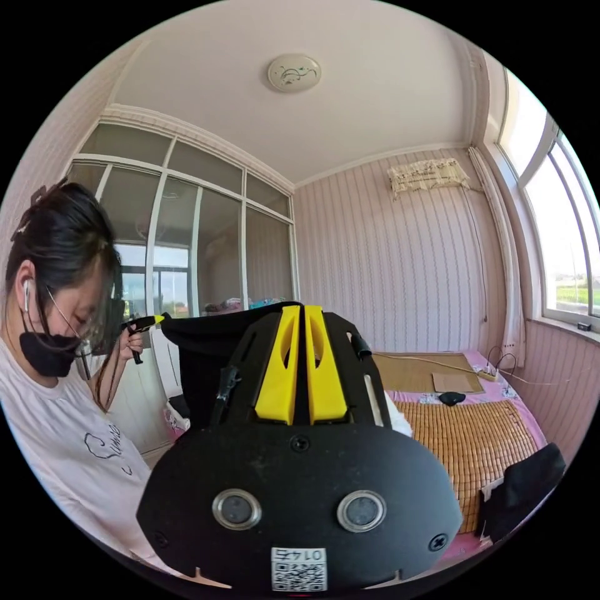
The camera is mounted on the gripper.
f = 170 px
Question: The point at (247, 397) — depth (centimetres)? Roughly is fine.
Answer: 6 cm

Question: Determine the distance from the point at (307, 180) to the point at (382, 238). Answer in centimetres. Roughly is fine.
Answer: 148 cm

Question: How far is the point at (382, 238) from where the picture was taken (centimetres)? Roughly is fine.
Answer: 189 cm

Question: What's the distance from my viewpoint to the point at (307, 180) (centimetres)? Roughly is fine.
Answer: 230 cm

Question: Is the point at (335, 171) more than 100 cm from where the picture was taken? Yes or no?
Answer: yes

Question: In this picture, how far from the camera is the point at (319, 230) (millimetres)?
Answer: 2341 mm

